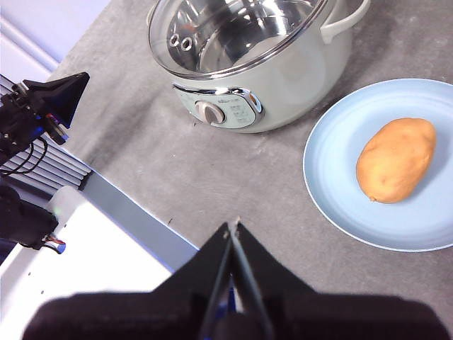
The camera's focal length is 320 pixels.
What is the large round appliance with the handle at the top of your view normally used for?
Cooking food.
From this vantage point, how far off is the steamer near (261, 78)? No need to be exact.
14 inches
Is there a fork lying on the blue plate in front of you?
No, there is no fork on the plate.
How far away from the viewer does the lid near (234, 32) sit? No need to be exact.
20 inches
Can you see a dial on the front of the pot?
Yes, there's a dial.
